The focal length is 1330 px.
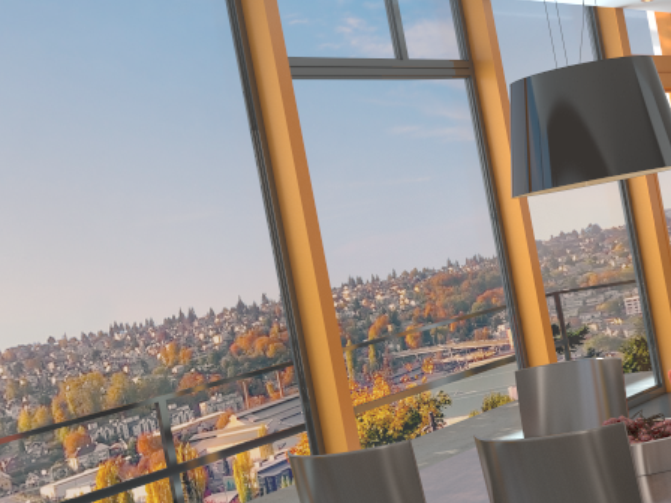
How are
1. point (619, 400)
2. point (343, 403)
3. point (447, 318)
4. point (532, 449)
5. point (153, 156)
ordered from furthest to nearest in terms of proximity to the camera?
1. point (447, 318)
2. point (343, 403)
3. point (153, 156)
4. point (619, 400)
5. point (532, 449)

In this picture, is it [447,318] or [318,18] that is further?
[447,318]

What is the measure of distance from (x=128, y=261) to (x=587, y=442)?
3.73m

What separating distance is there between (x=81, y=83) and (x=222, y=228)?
1091 mm

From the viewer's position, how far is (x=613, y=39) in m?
10.6

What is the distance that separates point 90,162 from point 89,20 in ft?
2.36

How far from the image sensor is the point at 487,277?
8.97 meters

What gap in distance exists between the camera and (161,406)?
6652 mm

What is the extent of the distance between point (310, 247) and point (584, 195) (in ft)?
11.4

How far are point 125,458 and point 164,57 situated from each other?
208 cm

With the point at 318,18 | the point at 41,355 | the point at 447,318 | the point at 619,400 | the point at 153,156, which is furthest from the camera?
the point at 447,318

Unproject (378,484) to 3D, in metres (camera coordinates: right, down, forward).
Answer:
(0.12, 0.66, 3.78)

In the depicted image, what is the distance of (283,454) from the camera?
724cm

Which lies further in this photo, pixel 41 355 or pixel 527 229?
pixel 527 229

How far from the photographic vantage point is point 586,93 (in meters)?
3.84

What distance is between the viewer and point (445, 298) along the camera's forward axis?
8.57 metres

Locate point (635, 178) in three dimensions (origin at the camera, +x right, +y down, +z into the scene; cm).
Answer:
(243, -59, 1060)

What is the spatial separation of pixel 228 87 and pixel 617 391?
10.7 feet

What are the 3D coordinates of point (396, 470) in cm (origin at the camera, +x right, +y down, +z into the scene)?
(17, 62, 378)

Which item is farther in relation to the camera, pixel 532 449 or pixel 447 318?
pixel 447 318

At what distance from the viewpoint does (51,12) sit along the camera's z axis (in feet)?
21.4

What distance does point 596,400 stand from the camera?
501 cm

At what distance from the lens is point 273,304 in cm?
736
